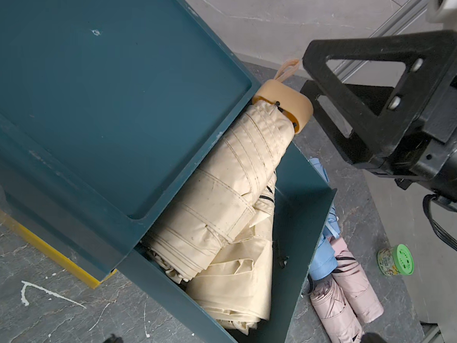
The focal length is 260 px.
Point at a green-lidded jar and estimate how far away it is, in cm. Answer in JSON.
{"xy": [395, 261], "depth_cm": 61.8}
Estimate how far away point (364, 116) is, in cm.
14.9
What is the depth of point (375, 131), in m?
0.146
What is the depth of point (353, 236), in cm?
62.7
